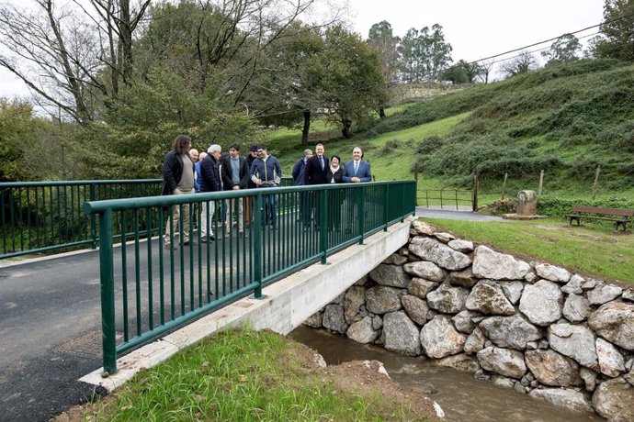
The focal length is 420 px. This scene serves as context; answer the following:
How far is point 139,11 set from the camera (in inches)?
667

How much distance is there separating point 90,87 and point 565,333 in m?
19.3

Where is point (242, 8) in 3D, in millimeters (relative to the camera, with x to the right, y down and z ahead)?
(-3205, -8671, 18125)

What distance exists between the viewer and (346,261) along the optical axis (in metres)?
6.57

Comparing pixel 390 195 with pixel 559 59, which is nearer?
pixel 390 195

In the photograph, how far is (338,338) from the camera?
11.1m

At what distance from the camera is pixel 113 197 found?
7672mm

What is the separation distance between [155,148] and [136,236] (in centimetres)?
1036

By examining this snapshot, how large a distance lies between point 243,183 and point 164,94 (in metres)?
6.68

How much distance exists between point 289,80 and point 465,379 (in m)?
23.8

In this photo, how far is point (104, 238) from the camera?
2541 millimetres

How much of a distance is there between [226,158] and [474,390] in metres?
6.75

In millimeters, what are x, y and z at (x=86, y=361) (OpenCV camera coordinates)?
(-1630, 1071, 3000)

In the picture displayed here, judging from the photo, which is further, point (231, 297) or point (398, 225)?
point (398, 225)

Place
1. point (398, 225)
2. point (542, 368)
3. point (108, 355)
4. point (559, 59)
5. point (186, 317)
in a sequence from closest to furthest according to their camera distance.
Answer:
point (108, 355), point (186, 317), point (542, 368), point (398, 225), point (559, 59)

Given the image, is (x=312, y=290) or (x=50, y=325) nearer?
(x=50, y=325)

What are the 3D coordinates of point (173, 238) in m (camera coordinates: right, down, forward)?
(-1.04, 0.20, 3.06)

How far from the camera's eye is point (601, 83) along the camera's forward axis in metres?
29.4

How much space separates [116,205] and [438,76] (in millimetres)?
76745

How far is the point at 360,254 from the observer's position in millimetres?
7273

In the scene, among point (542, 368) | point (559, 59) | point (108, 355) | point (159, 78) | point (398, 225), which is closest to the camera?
point (108, 355)

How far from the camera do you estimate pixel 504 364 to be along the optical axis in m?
9.02

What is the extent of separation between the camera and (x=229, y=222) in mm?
3879
